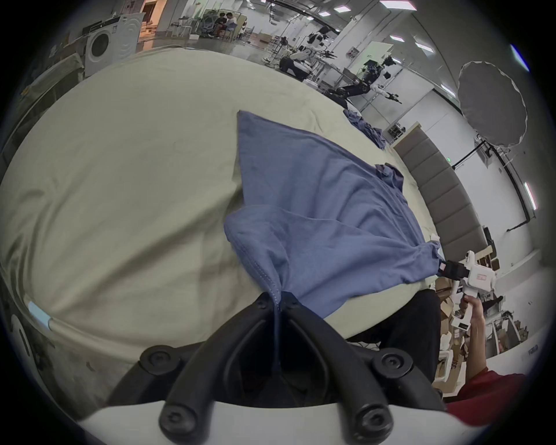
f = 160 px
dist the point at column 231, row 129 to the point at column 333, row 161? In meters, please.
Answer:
0.209 m
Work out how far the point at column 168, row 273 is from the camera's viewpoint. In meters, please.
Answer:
0.118 m
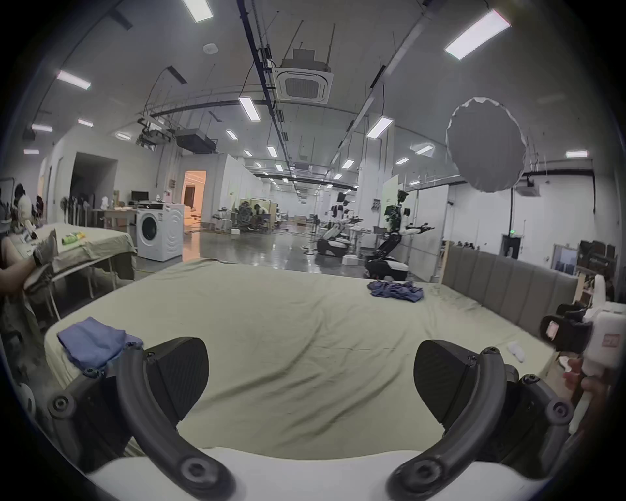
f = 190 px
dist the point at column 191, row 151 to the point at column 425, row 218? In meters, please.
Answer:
8.028 m
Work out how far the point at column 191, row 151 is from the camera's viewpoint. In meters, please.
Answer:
5.589 m
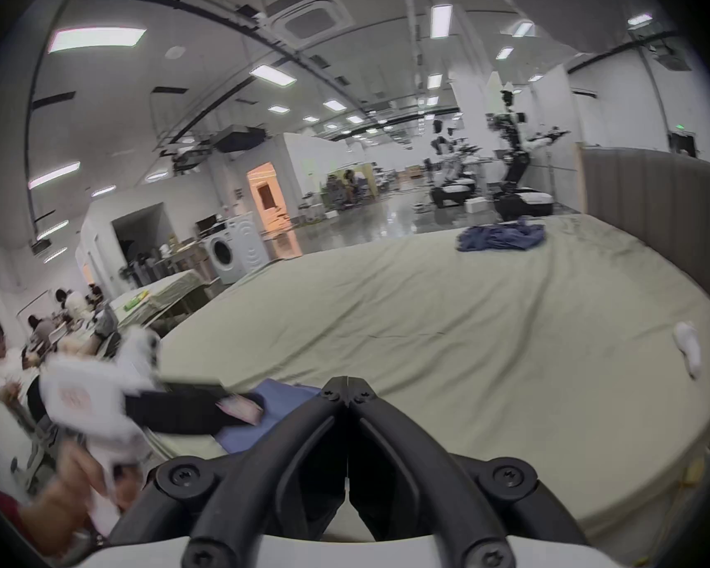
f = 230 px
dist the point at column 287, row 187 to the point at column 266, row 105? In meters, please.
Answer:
3.161 m
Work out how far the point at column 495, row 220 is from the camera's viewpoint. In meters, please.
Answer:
2.493 m
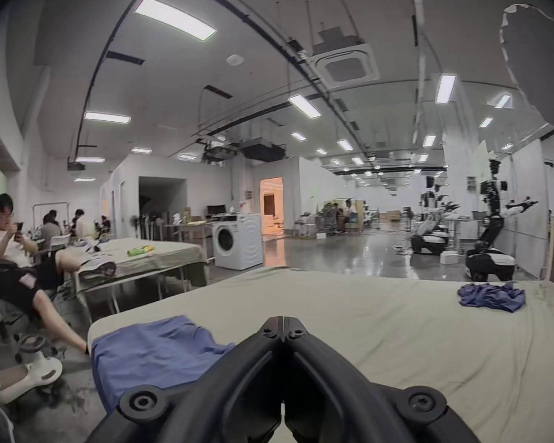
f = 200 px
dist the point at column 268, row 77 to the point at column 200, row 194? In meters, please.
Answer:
4.691 m
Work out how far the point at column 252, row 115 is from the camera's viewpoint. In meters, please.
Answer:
5.233 m
